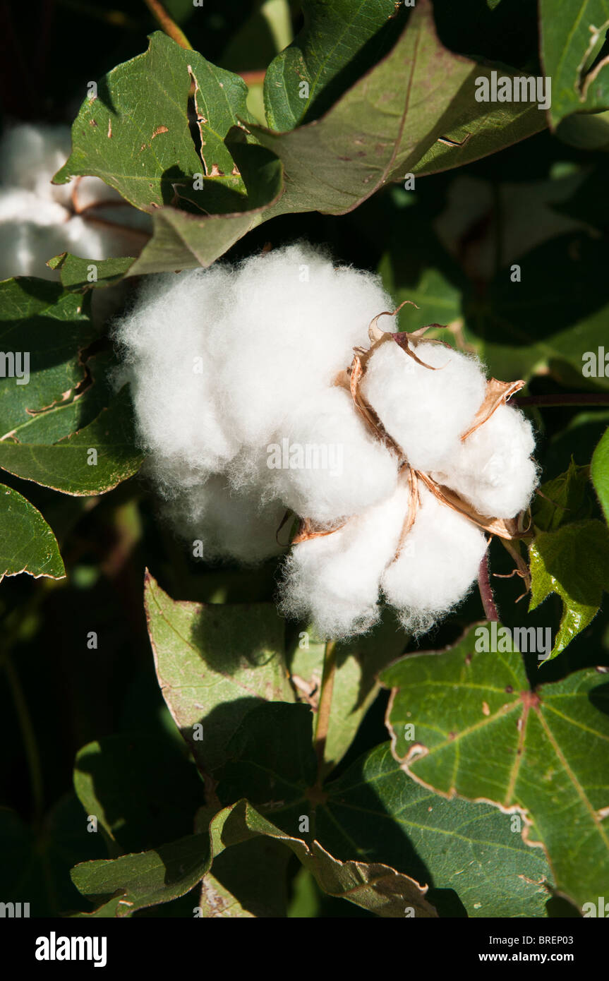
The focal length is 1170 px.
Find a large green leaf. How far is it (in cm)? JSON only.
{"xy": [228, 833], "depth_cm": 28.0}
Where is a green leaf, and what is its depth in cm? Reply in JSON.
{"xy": [173, 155], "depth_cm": 28.0}
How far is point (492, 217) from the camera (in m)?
0.372
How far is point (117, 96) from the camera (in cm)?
26.8
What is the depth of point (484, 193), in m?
0.371
